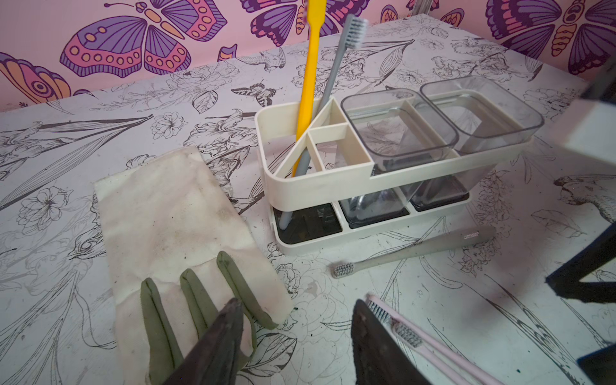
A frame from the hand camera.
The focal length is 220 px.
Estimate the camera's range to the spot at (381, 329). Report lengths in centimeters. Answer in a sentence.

The spot at (381, 329) sits 7.3 cm from the camera.

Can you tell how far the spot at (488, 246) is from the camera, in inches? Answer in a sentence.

The camera sees the spot at (488, 246) at a depth of 9.0 in.

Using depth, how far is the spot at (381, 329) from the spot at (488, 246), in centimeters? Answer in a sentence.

The vector from the spot at (381, 329) to the spot at (488, 246) has a length of 23.3 cm.

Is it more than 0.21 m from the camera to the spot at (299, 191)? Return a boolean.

False

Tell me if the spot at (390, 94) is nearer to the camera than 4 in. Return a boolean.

False

